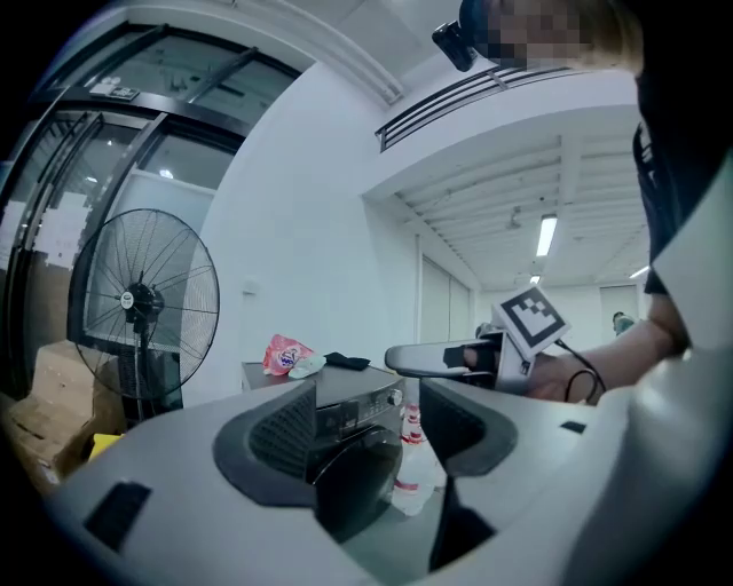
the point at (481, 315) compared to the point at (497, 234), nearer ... The point at (497, 234)
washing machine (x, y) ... (348, 429)
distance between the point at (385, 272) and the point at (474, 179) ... 1.5 m
